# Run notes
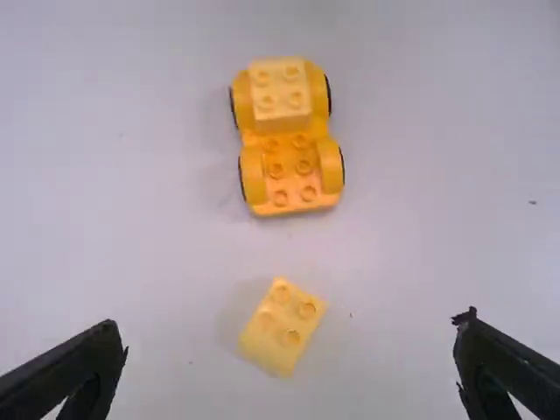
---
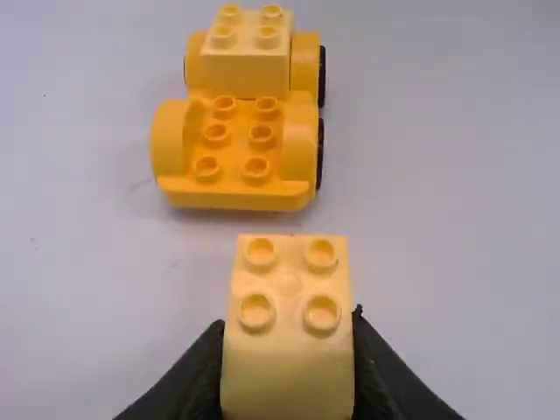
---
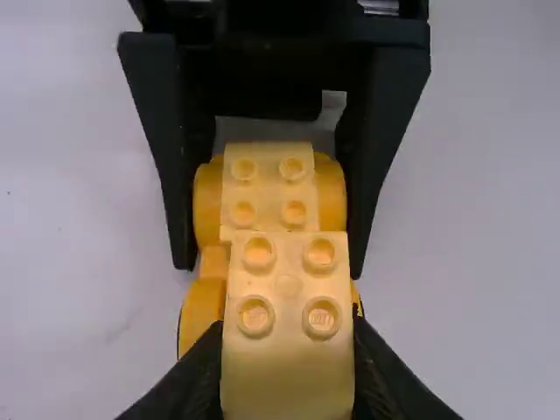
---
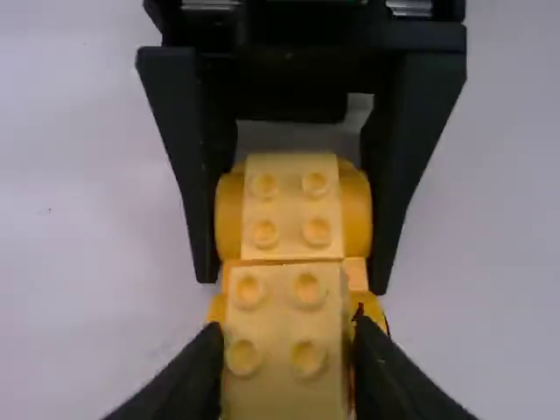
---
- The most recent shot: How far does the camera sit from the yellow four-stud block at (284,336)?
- roughly 8.5 cm
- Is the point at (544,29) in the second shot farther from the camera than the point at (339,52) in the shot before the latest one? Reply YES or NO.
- YES
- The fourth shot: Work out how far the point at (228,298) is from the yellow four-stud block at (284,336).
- roughly 1.8 cm
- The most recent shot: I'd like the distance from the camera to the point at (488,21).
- roughly 20.3 cm
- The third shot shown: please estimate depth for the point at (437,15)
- roughly 22.5 cm
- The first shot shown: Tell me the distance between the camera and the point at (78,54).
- roughly 24.5 cm
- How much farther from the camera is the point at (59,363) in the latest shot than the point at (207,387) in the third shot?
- 6.4 cm
